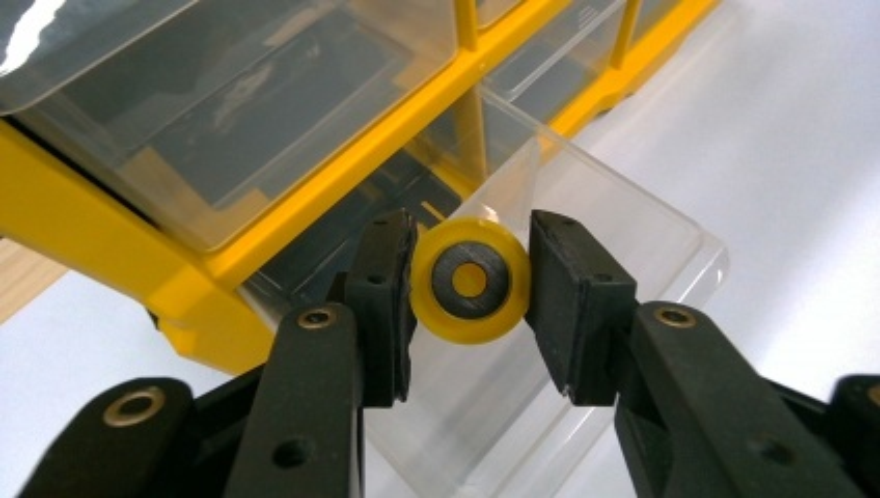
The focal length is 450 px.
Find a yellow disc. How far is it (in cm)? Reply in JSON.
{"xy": [465, 330], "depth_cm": 9.2}
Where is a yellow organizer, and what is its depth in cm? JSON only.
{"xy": [75, 220], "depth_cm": 9.7}
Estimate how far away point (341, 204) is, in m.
0.262
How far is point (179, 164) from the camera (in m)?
0.114
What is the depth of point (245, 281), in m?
0.155
